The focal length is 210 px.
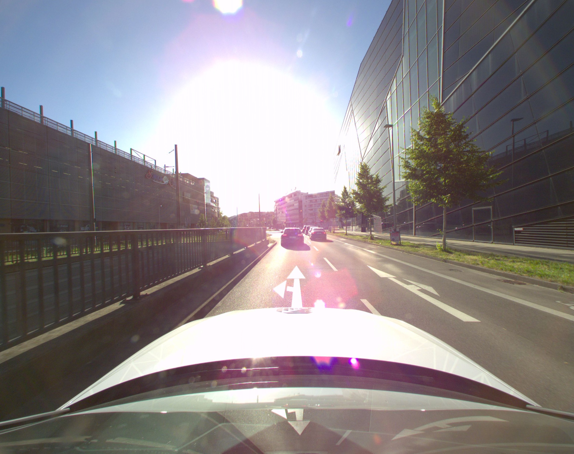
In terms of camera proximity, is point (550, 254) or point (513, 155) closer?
point (550, 254)

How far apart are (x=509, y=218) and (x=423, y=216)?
791 cm

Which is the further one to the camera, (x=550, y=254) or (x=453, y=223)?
(x=453, y=223)

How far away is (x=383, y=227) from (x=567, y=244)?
1908 centimetres

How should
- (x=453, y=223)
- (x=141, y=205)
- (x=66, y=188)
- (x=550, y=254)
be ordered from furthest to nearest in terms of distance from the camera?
(x=141, y=205) → (x=66, y=188) → (x=453, y=223) → (x=550, y=254)

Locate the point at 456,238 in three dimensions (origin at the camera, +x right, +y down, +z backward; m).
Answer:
(12.02, 0.91, -15.58)

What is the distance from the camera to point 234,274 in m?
6.28

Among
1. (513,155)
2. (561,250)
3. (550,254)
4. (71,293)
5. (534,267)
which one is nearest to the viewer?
(71,293)

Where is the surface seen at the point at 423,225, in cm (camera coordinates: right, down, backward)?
(1212, -2, -1967)

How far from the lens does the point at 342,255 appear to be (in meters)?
11.1

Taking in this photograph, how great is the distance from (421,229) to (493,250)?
33.1 ft

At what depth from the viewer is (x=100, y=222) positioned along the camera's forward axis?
51001 millimetres

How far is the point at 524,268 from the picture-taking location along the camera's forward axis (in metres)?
6.66

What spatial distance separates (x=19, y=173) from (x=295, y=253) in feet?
172

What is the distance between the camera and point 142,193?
64.7 m

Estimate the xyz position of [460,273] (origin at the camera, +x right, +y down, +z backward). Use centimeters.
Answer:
(547, 151, -694)

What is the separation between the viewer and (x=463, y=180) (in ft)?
30.1

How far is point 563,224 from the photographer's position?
929 centimetres

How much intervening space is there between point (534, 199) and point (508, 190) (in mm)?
1350

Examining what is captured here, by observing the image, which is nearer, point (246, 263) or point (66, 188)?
point (246, 263)

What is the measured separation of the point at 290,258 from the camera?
1020 centimetres

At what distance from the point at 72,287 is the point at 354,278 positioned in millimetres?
5987

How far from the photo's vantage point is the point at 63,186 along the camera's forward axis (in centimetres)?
4287
